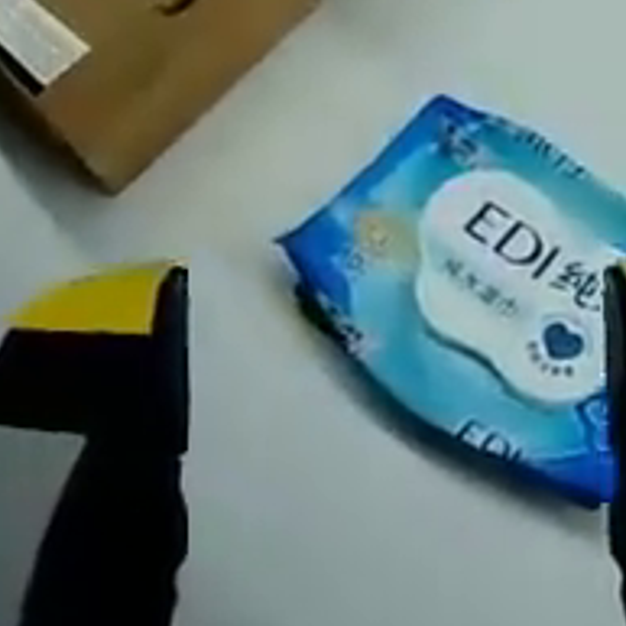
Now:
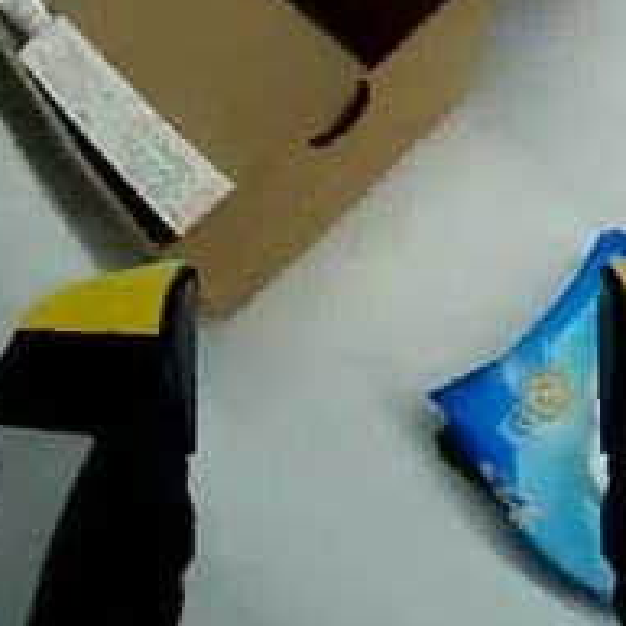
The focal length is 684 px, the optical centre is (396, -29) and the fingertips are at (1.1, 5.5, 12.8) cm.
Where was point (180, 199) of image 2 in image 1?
[55, 68]
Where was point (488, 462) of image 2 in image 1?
[323, 293]
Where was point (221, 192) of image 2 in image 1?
[80, 54]
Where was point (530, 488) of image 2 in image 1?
[365, 321]
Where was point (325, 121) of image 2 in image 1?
out of view
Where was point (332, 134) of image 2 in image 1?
[177, 7]
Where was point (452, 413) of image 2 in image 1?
[293, 254]
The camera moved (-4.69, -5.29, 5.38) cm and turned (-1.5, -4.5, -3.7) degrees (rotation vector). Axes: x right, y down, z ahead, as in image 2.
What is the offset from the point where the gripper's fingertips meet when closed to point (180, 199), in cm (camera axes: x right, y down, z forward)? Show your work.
Same point in image 1: (55, 68)
Lens distortion: noticeable, but triangulation still works here
Without the rotation = (55, 68) rotated by (1.5, 4.5, 3.7) degrees = (116, 27)
Disparity in y = 27 − 199 = -172 px
Pixels from centre = 27 − (-29) = 56 px
Depth = (focal length × move down − pixels from centre × move ahead) ÷ disparity = (684 × (-5.29) − 56 × 5.38) ÷ (-172) = (-3618.36 − 301.28) ÷ (-172) = -3919.64 ÷ (-172) = 22.8 cm
Right of the camera ≈ -7.8 cm
Down from the camera ≈ 8.2 cm
Offset = (right, down, depth) − fingertips = (-7.8, 8.2, 22.8) − (1.1, 5.5, 12.8) = (-8.9, 2.7, 10.0) cm
Would closing now pinch that exact spot? no
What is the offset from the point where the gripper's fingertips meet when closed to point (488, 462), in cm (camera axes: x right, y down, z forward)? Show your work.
Same point in image 1: (323, 293)
Lens distortion: too large to triangulate
Depth by eye ≈ 18.6 cm
Right of the camera ≈ 3.1 cm
Down from the camera ≈ 16.6 cm
Offset = (right, down, depth) − fingertips = (3.1, 16.6, 18.6) − (1.1, 5.5, 12.8) = (2.0, 11.1, 5.8) cm
Would closing now pinch that exact spot? no
